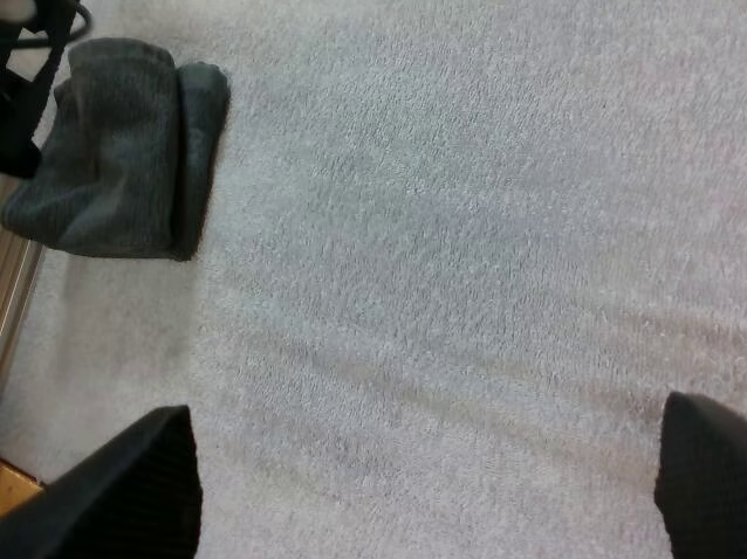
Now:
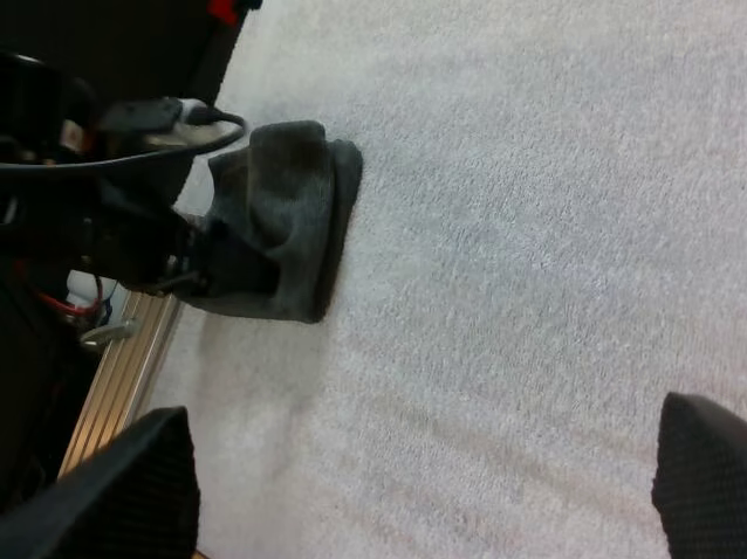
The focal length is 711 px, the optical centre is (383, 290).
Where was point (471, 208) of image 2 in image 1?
[345, 135]
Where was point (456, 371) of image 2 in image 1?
[334, 302]
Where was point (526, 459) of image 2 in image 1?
[403, 383]
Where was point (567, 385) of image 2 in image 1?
[441, 308]
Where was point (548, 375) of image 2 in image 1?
[424, 301]
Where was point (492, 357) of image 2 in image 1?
[369, 285]
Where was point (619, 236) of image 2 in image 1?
[489, 159]
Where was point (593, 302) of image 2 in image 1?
[465, 225]
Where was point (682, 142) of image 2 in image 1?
[547, 61]
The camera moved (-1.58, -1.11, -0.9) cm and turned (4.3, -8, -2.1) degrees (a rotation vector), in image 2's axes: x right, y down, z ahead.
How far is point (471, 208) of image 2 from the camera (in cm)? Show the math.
Match in image 1: (345, 135)
Lens distortion: small
With the camera's turn undone = (345, 135) rotated by (-4.3, 8, 2.1) degrees = (449, 190)
Shift in x = 449 − 471 = -22 px
Pixels from centre = 449 − 383 = 66 px
Depth = (focal length × move right − pixels from centre × move ahead) / shift = (711 × (-1.58) − 66 × (-0.9)) / (-22) = (-1123.38 − (-59.4)) / (-22) = -1063.98 / (-22) = 48.4 cm
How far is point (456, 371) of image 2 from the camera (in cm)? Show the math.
Match in image 1: (334, 302)
Lens distortion: small
With the camera's turn undone = (334, 302) rotated by (-4.3, 8, 2.1) degrees = (432, 356)
Shift in x = 432 − 456 = -24 px
Pixels from centre = 432 − 383 = 49 px
Depth = (focal length × move right − pixels from centre × move ahead) / shift = (711 × (-1.58) − 49 × (-0.9)) / (-24) = (-1123.38 − (-44.1)) / (-24) = -1079.28 / (-24) = 45.0 cm
